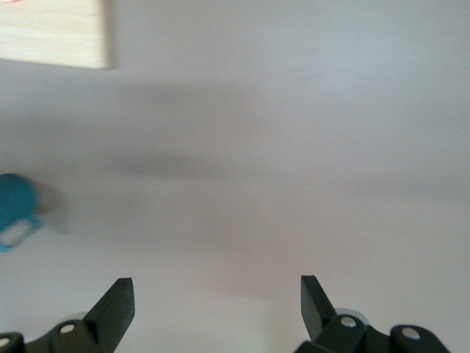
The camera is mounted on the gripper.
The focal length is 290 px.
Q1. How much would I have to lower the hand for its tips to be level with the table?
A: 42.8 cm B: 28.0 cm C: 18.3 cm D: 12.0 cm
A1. B

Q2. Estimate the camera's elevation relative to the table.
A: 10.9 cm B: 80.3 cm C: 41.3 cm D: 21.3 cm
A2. C

